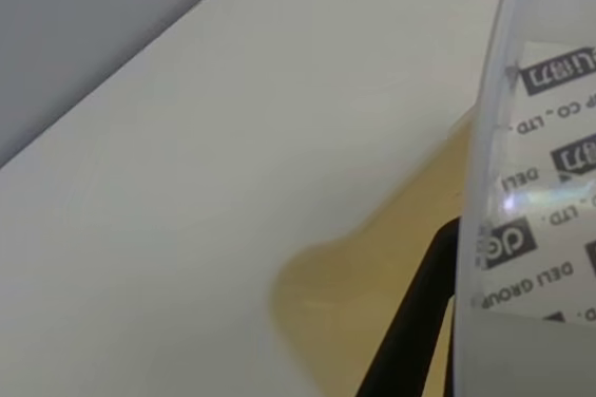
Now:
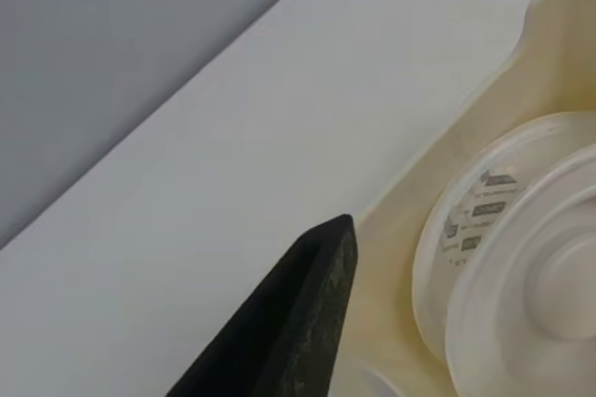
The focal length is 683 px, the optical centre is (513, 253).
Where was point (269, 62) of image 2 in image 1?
[244, 23]
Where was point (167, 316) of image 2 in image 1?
[126, 298]
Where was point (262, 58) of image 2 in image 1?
[236, 18]
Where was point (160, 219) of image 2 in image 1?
[120, 191]
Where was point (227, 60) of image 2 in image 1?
[197, 19]
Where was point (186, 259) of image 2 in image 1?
[148, 236]
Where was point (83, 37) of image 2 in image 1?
out of view
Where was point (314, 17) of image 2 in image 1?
out of view
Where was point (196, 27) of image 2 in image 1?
out of view
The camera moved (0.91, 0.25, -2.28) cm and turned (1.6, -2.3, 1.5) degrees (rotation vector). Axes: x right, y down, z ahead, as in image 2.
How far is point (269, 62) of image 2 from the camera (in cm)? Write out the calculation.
In image 1: (244, 23)
Lens distortion: small
Corrected for the turn = (244, 23) rotated by (-1.6, 2.3, -1.5) degrees = (272, 54)
Disparity in y = 54 − 62 = -8 px, too small to triangulate
Estimated depth ≈ 33.4 cm
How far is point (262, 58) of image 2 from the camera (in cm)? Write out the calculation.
In image 1: (236, 18)
Lens distortion: small
Corrected for the turn = (236, 18) rotated by (-1.6, 2.3, -1.5) degrees = (264, 49)
Disparity in y = 49 − 58 = -9 px, too small to triangulate
Estimated depth ≈ 33.5 cm
